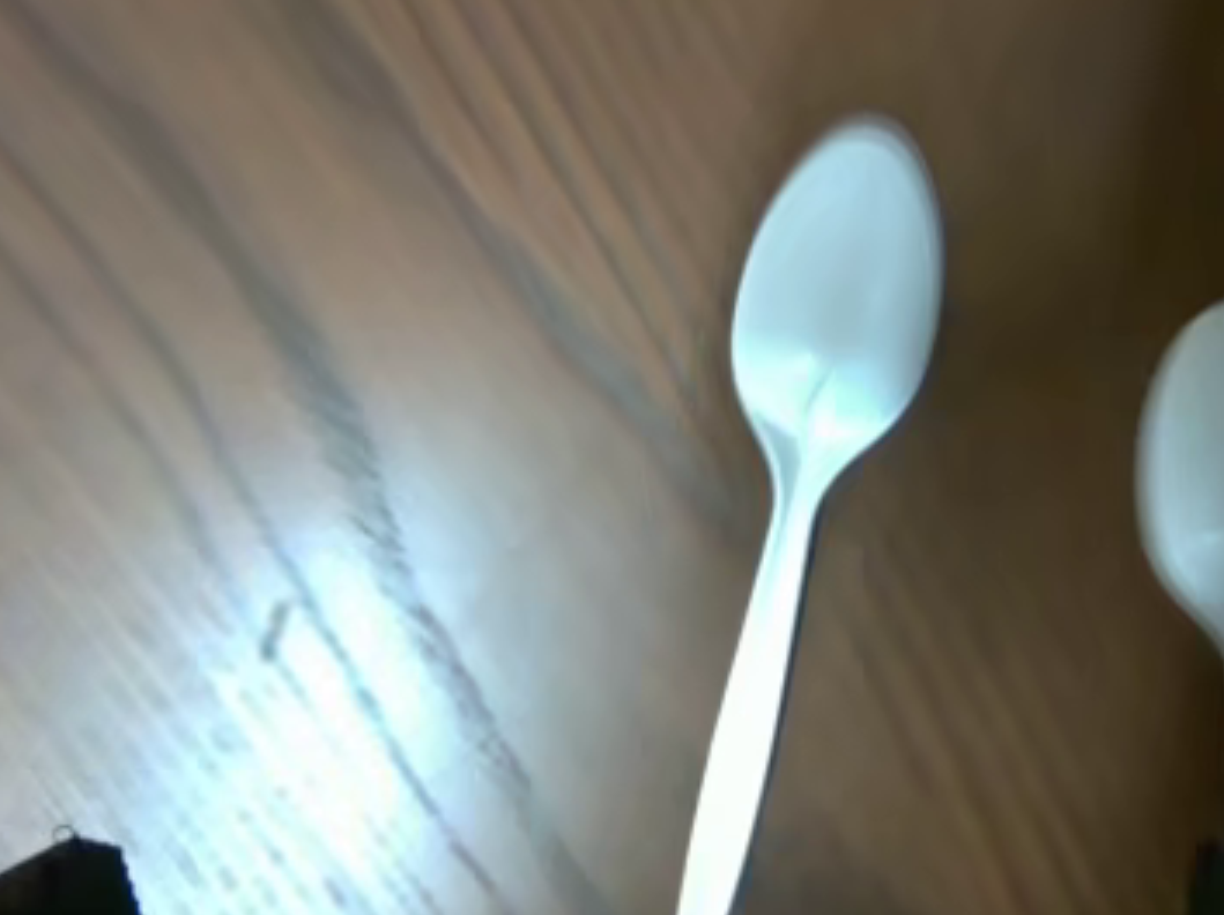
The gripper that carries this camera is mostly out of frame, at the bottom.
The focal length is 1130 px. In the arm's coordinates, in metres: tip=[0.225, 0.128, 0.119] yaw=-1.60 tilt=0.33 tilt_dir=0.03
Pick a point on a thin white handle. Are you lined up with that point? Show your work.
Thin white handle: pixel (736, 767)
Going straight down, the gripper lands at: (660, 594)
Error right in the picture ≈ 0.016 m
Error up in the picture ≈ -0.035 m
Picture right, in the arm's axes = (cos(yaw), sin(yaw)) = (cos(-1.60), sin(-1.60)) = (-0.029, -1.000)
Picture up, in the arm's axes = (-sin(yaw), cos(yaw)) = (1.000, -0.029)
Move = error right * picture right + error up * picture up = 0.016 * (-0.029, -1.000) + (-0.035) * (1.000, -0.029) = (-0.035, -0.015) m
Target = tip + move = (0.225, 0.128) + (-0.035, -0.015) = (0.190, 0.113) m
Length of the move = sqrt((-0.035)^2 + (-0.015)^2) = 0.038 m
Lined up (within 0.02 m)? 0.038 >= 0.02, so no
